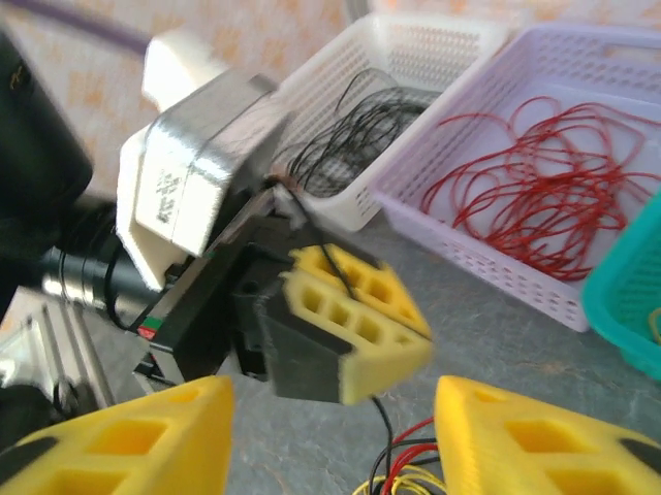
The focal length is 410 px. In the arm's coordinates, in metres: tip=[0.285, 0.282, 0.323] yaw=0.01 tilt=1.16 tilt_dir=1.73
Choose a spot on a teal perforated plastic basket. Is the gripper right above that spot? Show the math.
Teal perforated plastic basket: at (623, 288)
Going straight down, the gripper lands: below the picture
Error right in the picture: about 0.148 m
Error up in the picture: about 0.130 m
Picture right, in the arm's axes = (cos(yaw), sin(yaw)) = (cos(0.01), sin(0.01)) = (1.000, 0.010)
Picture up, in the arm's axes = (-sin(yaw), cos(yaw)) = (-0.010, 1.000)
Move = error right * picture right + error up * picture up = 0.148 * (1.000, 0.010) + 0.130 * (-0.010, 1.000) = (0.147, 0.131) m
New position = tip + move = (0.285, 0.282) + (0.147, 0.131) = (0.432, 0.413) m
Distance to move = sqrt(0.147^2 + 0.131^2) = 0.197 m
Lined up (within 0.02 m)? 0.197 >= 0.02, so no
